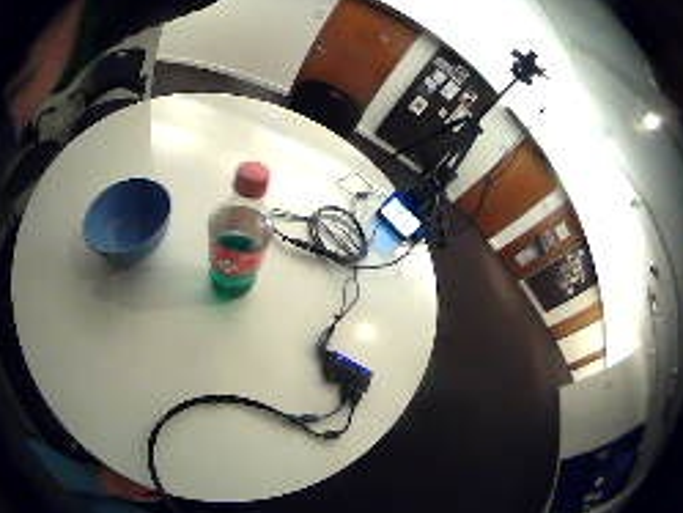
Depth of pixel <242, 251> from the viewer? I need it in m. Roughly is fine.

0.22

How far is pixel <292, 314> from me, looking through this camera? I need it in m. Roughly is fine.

0.34

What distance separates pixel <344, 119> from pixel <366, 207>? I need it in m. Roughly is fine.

0.92

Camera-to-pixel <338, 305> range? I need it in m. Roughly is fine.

0.40

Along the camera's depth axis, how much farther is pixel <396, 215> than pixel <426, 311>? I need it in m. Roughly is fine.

0.13

